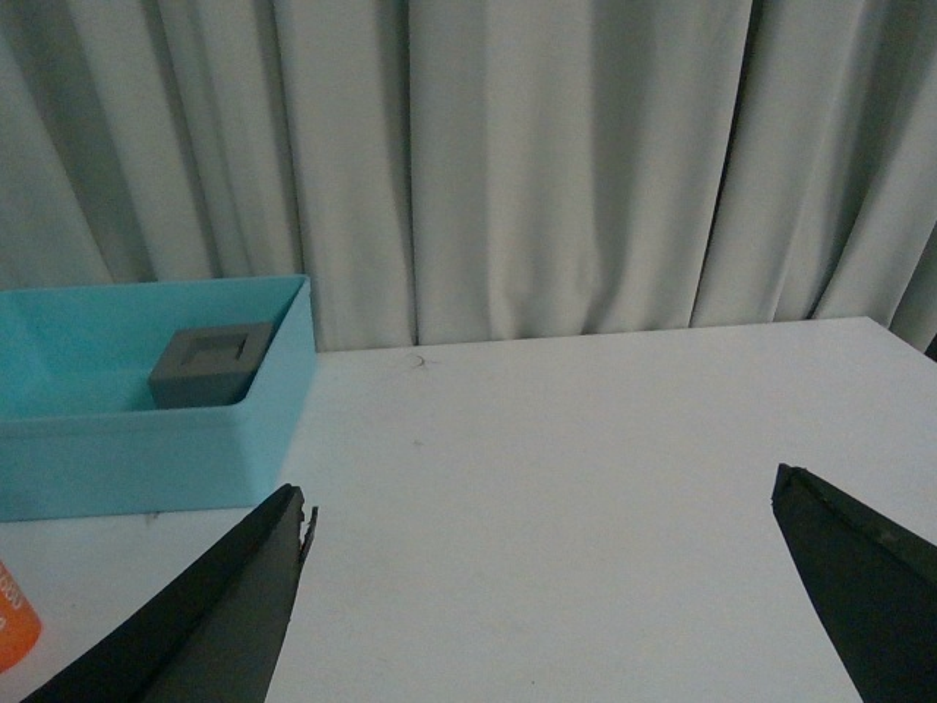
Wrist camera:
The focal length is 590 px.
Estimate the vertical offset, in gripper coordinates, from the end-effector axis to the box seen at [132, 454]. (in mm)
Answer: For the arm to point straight at the box seen at [132, 454], its up/down shift in the end effector's frame is 202 mm down.
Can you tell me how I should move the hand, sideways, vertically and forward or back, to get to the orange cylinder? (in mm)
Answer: The move is 281 mm to the left, 244 mm down and 151 mm forward.
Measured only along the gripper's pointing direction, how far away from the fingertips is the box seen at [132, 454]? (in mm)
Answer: 253 mm or so.
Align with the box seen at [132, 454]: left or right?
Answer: Left, as far as I can tell.
